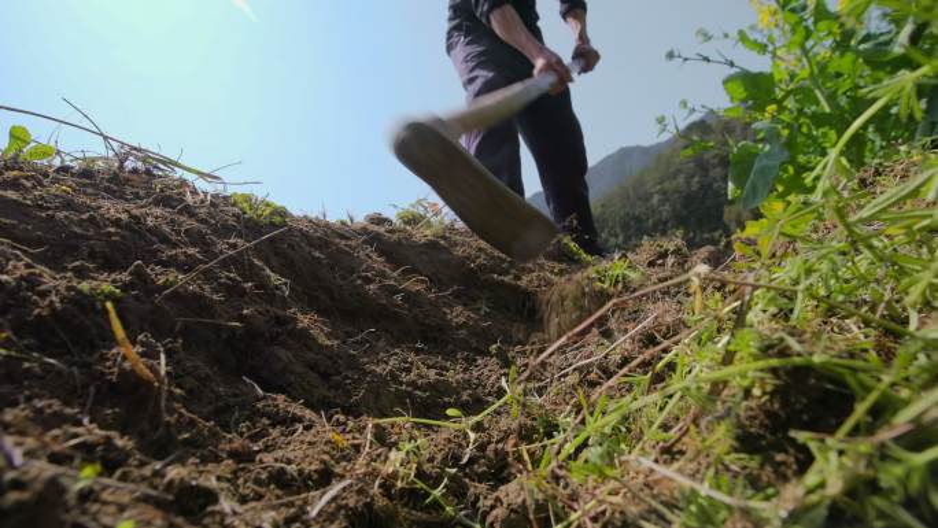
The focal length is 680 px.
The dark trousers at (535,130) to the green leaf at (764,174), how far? About 119.4 cm.
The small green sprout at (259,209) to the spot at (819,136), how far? About 105.4 cm.
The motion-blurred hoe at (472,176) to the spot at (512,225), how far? About 16.2 cm.
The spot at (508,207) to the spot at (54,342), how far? About 84.9 cm.
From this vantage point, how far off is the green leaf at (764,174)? About 106.1 cm.
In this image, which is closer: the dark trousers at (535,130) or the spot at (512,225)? The spot at (512,225).
